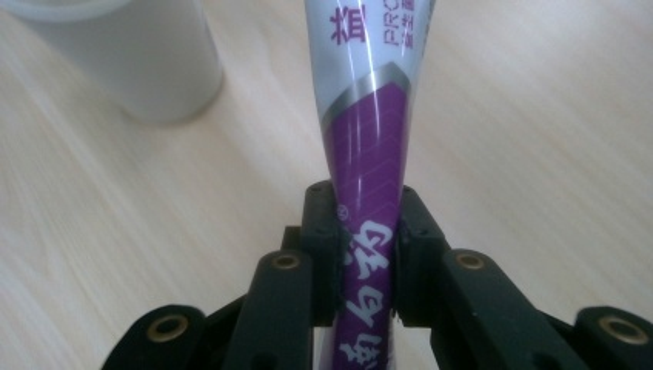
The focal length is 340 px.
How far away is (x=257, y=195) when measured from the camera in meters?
0.205

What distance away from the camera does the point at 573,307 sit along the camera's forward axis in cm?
19.2

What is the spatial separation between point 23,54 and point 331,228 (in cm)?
27.3

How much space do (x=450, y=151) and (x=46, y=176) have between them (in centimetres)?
25.3

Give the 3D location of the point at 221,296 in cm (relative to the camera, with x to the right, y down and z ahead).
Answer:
(-6.0, 6.4, 19.0)

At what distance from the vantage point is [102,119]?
0.215m

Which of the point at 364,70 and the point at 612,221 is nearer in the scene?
the point at 364,70

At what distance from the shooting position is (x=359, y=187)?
0.079 m

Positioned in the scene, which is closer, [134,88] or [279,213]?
[134,88]

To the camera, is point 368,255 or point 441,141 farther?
point 441,141

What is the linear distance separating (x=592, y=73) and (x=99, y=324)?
35.1 centimetres

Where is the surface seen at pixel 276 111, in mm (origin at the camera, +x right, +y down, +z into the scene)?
(-32, -48, 219)

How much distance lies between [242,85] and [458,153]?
148 millimetres

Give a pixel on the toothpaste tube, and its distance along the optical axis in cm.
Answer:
(368,165), 7.8 cm

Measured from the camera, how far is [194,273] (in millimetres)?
192

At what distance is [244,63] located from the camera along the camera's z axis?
227 millimetres

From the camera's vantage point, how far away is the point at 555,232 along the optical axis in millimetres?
203

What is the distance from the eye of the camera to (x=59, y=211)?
0.200 metres
